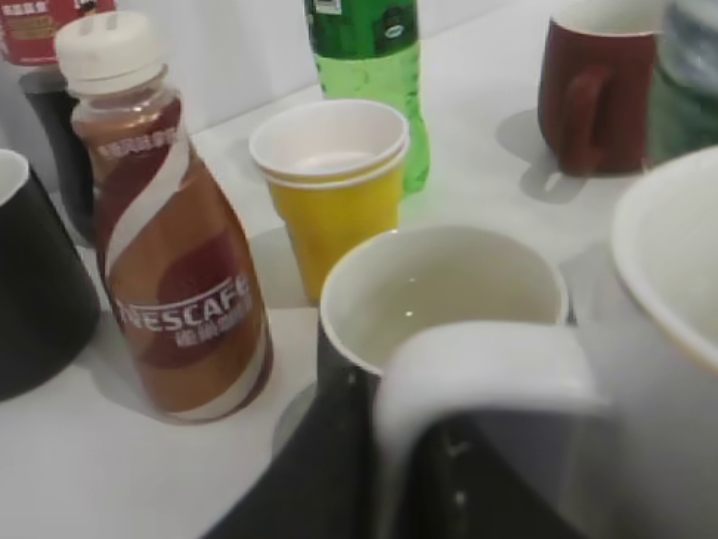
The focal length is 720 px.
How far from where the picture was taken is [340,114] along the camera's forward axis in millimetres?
351

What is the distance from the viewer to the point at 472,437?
0.096m

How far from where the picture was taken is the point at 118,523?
27.3 cm

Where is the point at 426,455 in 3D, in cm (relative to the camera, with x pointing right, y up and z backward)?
(0.8, -2.3, -9.2)

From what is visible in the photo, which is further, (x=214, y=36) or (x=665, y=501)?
(x=214, y=36)

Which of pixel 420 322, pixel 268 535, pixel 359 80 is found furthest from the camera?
pixel 359 80

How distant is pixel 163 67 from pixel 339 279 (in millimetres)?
93

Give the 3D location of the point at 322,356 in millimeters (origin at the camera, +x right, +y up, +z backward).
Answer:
(-11, -27, -228)

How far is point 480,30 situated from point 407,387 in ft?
1.969

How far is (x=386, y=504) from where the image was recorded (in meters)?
0.097

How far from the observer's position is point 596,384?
0.293 ft

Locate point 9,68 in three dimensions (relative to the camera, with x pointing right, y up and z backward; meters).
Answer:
(-0.176, 0.101, -0.366)

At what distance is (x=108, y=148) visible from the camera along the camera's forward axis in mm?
242

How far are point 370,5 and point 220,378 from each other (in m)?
0.192

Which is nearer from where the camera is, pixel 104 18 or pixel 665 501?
pixel 665 501

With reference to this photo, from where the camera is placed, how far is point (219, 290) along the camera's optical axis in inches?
10.78

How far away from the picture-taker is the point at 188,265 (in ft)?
0.867

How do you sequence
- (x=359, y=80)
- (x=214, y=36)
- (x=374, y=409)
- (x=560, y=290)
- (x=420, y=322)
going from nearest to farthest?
1. (x=374, y=409)
2. (x=560, y=290)
3. (x=420, y=322)
4. (x=359, y=80)
5. (x=214, y=36)

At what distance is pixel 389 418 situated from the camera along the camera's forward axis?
0.301 ft

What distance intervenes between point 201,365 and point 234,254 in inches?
1.80

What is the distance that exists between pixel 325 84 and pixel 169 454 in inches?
8.01

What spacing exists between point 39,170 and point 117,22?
0.274 metres

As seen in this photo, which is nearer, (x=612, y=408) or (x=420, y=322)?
(x=612, y=408)
